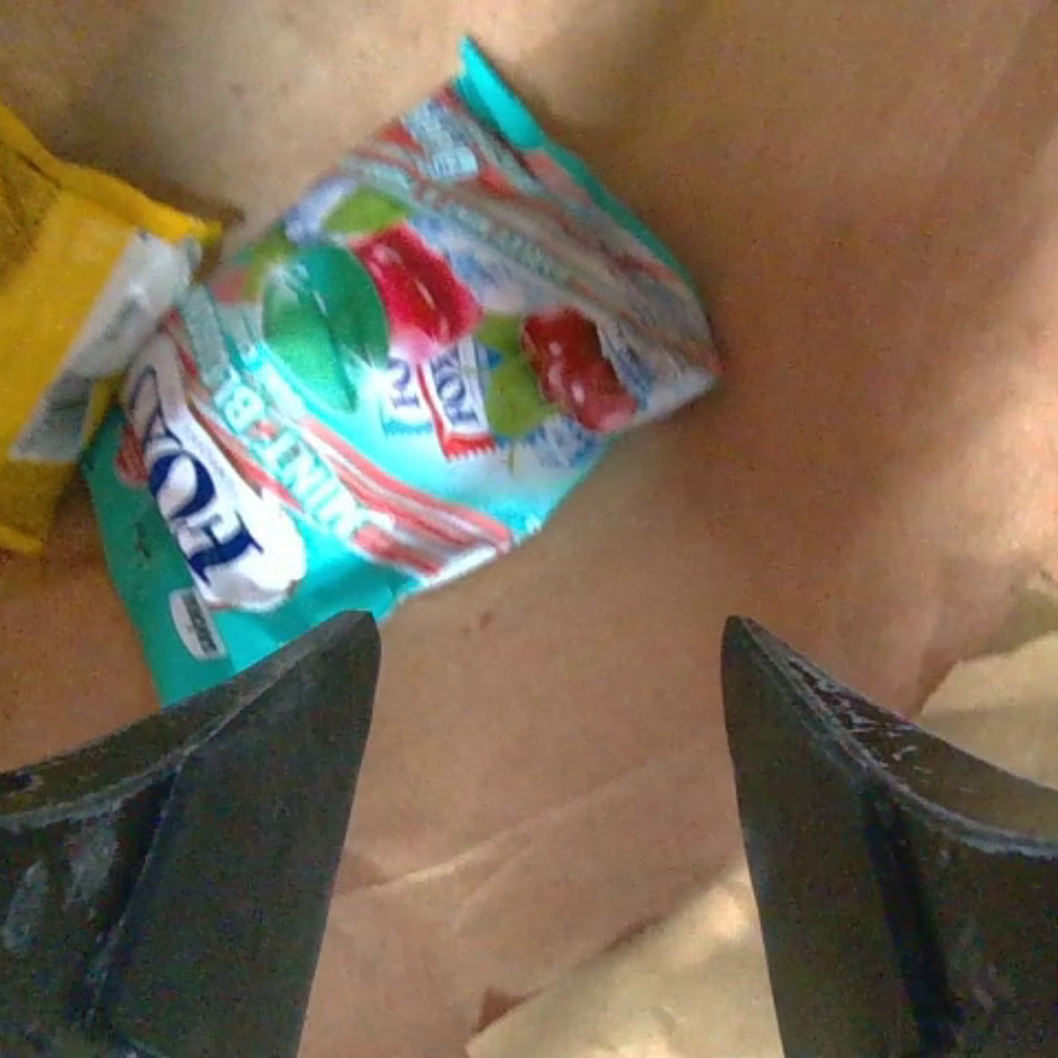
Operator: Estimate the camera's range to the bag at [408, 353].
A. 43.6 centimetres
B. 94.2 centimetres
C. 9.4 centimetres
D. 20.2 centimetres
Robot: D. 20.2 centimetres
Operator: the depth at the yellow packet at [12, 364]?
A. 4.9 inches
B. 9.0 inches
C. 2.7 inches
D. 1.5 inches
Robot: B. 9.0 inches
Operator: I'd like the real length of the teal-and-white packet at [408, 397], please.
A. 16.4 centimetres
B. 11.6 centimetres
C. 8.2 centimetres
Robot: A. 16.4 centimetres
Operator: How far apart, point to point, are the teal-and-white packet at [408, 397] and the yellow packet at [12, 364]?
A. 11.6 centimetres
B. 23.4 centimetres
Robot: A. 11.6 centimetres
